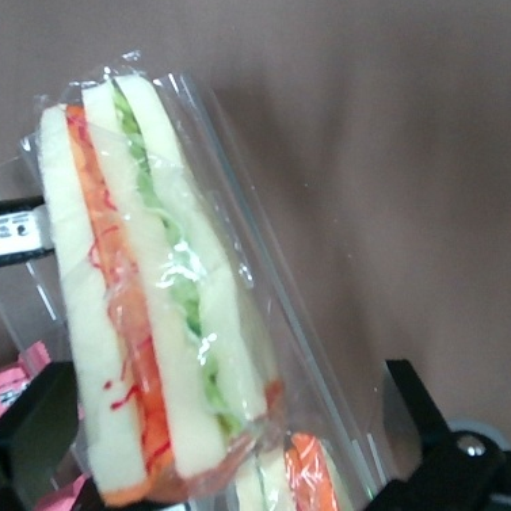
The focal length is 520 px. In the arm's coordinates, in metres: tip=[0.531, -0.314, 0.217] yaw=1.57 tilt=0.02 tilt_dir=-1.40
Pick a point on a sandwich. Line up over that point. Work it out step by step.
Sandwich: at (178, 382)
Going straight down, the gripper lands at: (234, 365)
Gap right in the picture ≈ -0.013 m
Gap up in the picture ≈ 0.005 m (as if seen from straight overhead; perspective puts the point's pixel below the landing spot)
Picture right, in the arm's axes = (cos(yaw), sin(yaw)) = (cos(1.57), sin(1.57)) = (0.001, 1.000)
Picture up, in the arm's axes = (-sin(yaw), cos(yaw)) = (-1.000, 0.001)
Move = gap right * picture right + gap up * picture up = -0.013 * (0.001, 1.000) + 0.005 * (-1.000, 0.001) = (-0.005, -0.013) m
Goal = tip + move = (0.531, -0.314) + (-0.005, -0.013) = (0.526, -0.327) m
Distance to move = sqrt((-0.005)^2 + (-0.013)^2) = 0.014 m
Lined up before the move (within 0.02 m)? 0.014 < 0.02, so yes
